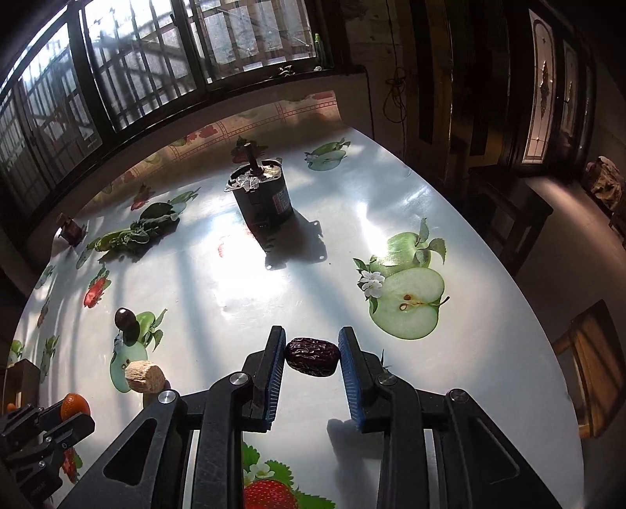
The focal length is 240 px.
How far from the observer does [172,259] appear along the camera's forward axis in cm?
25.6

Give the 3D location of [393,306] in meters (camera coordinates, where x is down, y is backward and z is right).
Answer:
(0.026, -0.166, 0.061)

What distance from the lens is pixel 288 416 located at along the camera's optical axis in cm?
13.1

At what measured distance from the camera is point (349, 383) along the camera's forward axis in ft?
0.274

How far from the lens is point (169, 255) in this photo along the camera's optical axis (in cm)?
26.2

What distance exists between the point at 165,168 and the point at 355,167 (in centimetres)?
41.4

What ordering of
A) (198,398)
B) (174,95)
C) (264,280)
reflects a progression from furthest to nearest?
(174,95) → (264,280) → (198,398)

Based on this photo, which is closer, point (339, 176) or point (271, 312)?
point (271, 312)

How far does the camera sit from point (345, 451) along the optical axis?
0.111 metres

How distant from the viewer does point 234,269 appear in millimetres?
224

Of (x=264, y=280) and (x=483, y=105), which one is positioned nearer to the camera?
(x=264, y=280)

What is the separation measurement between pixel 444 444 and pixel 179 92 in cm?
139.5

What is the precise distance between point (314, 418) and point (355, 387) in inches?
2.99

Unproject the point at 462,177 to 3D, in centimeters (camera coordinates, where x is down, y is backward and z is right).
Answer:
(-46.2, -95.1, 75.8)

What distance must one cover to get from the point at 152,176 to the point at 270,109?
0.302 meters

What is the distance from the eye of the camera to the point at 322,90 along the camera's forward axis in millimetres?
865

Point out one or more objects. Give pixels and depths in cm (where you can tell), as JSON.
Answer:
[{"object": "dark cylindrical motor", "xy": [262, 200], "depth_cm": 22.7}, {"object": "barred window", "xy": [157, 59]}, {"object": "wrinkled red date", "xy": [312, 356], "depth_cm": 10.4}, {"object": "wooden chair", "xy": [595, 352]}]

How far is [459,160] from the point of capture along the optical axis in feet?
2.900
